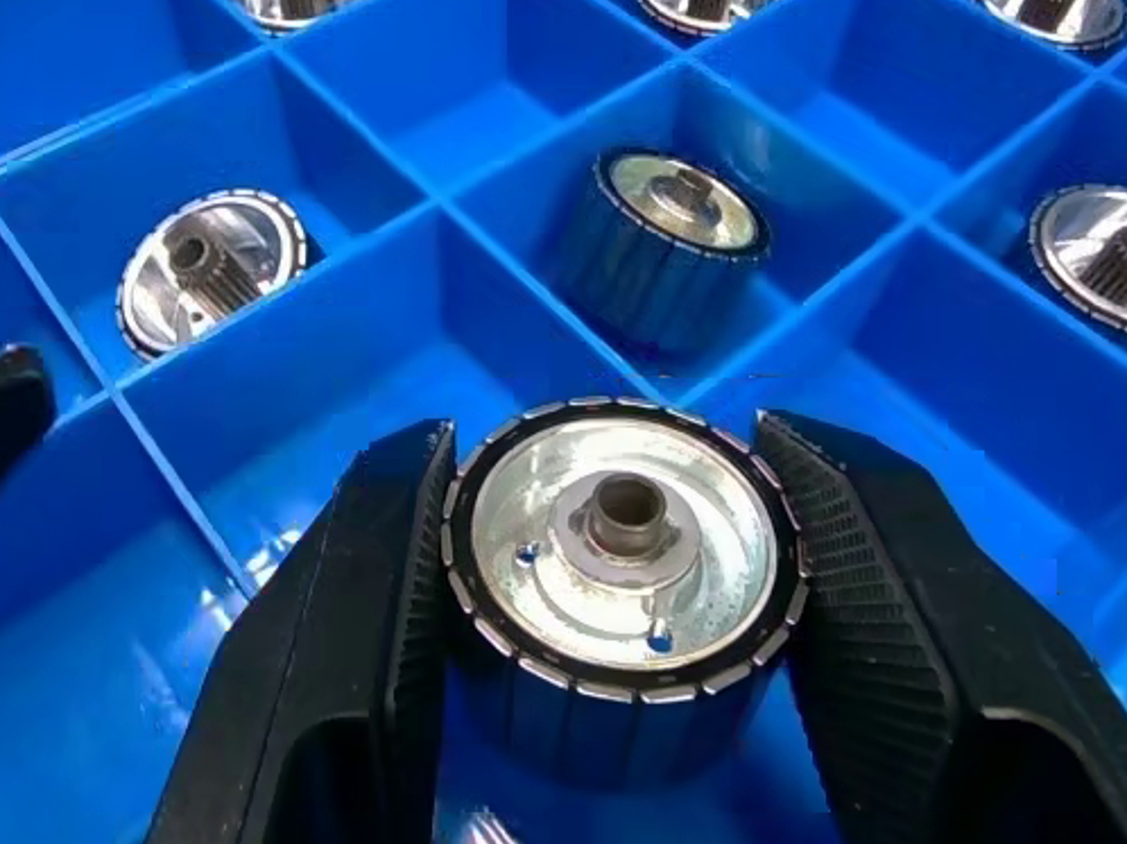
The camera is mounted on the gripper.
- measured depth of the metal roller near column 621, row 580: 80 mm.
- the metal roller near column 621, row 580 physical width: 32 mm.
